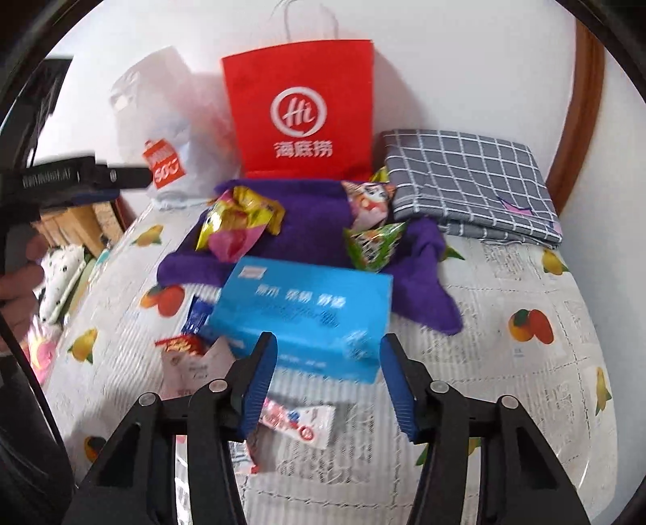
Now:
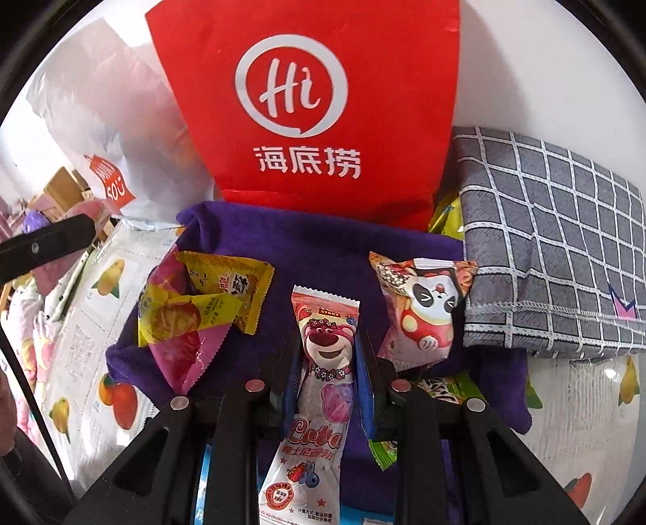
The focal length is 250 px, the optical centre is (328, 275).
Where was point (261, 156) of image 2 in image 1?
[279, 147]
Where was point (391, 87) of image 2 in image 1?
[344, 110]
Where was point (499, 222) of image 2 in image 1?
[405, 168]
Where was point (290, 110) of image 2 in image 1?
[298, 123]
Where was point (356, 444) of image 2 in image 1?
hidden
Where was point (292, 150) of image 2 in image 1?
[297, 143]
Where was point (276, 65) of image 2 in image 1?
[292, 101]
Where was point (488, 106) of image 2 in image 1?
[401, 117]
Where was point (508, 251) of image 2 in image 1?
[411, 178]
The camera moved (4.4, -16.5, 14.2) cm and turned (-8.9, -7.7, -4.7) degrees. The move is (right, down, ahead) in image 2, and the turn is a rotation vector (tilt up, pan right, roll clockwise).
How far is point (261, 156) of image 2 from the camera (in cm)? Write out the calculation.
Match in image 1: (279, 147)
Lens distortion: too large to triangulate
Estimated depth ≈ 19.4 cm
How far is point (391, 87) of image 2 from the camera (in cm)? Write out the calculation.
Match in image 1: (344, 110)
Lens distortion: too large to triangulate
Estimated depth ≈ 11.8 cm
